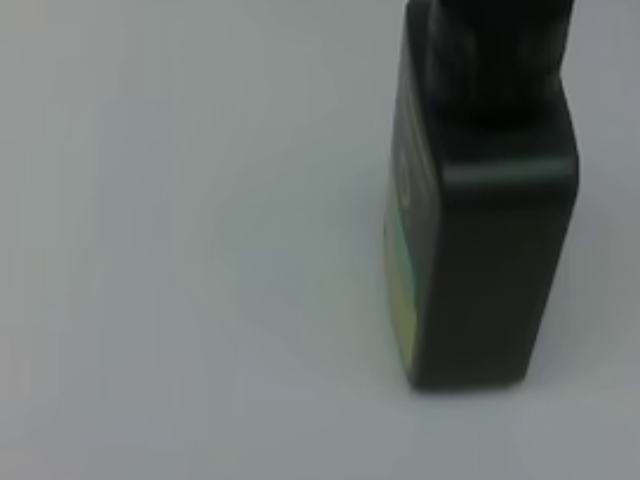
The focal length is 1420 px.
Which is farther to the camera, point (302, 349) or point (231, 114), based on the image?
point (231, 114)

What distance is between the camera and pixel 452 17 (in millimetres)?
319

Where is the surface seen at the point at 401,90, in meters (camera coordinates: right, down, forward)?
(0.022, -0.040, 0.378)

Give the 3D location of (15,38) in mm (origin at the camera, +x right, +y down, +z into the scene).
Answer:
(-105, -69, 490)

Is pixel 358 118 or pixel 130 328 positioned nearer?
pixel 130 328

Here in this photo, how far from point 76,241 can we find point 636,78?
0.642 ft

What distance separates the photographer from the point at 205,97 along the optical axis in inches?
18.78

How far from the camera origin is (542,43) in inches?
12.38

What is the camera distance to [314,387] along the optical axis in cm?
41.3

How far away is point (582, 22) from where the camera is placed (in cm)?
50.0

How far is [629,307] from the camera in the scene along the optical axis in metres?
0.432

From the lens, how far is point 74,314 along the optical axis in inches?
16.78

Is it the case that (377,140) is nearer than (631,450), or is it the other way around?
(631,450)

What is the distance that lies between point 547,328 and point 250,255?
0.093 meters

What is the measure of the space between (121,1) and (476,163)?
0.209 metres

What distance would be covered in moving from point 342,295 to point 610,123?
0.113 m

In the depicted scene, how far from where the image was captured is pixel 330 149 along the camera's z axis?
1.524 ft

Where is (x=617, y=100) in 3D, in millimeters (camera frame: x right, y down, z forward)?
(100, -47, 480)

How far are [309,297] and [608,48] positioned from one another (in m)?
0.146

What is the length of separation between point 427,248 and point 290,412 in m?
0.075

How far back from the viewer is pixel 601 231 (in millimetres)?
448
